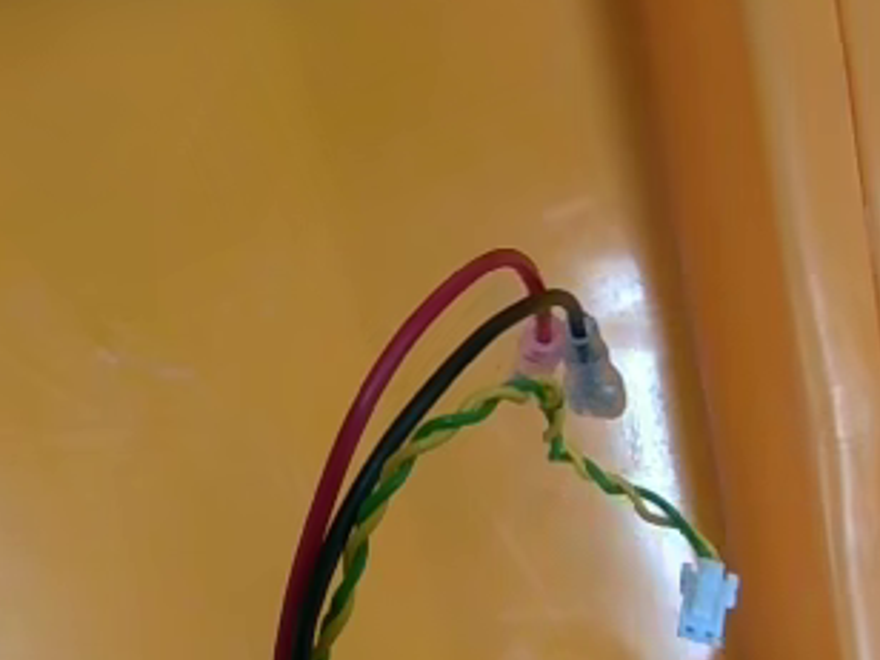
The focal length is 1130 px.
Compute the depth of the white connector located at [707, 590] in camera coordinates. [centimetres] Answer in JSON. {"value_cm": 28.7}
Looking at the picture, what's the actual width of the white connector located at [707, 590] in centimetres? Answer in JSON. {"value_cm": 1.3}
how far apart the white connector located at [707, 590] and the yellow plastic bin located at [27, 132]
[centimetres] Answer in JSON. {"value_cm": 20.6}
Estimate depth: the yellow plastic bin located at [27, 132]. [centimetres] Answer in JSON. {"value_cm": 27.4}
